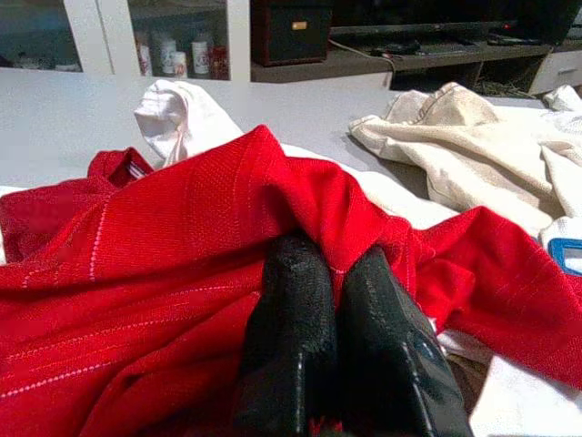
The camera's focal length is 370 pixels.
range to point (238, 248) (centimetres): 9.4
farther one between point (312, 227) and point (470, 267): point (470, 267)
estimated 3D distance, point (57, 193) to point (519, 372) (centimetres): 26.1
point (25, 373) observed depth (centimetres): 9.3
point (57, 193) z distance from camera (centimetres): 22.1
